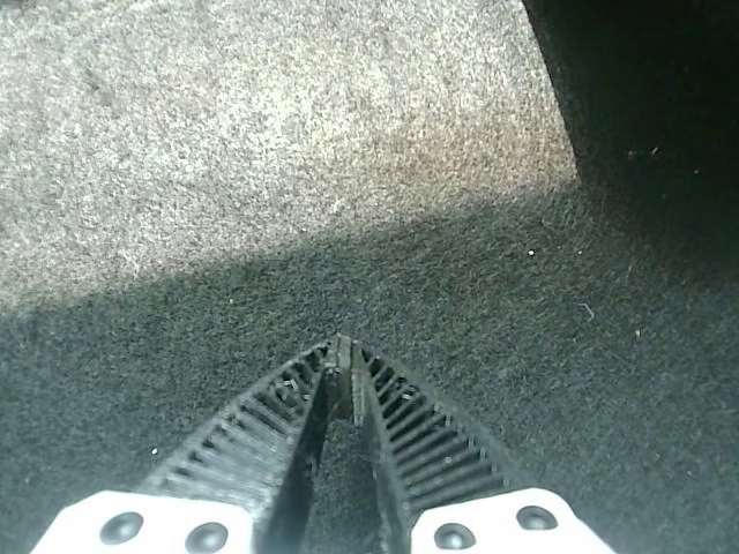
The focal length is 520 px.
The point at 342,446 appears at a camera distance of 5.3 inches.
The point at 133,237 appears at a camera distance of 6.1 inches.
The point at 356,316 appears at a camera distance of 5.8 inches.
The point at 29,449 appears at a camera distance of 5.8 inches.
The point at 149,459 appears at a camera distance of 5.6 inches.
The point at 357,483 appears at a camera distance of 5.3 inches.
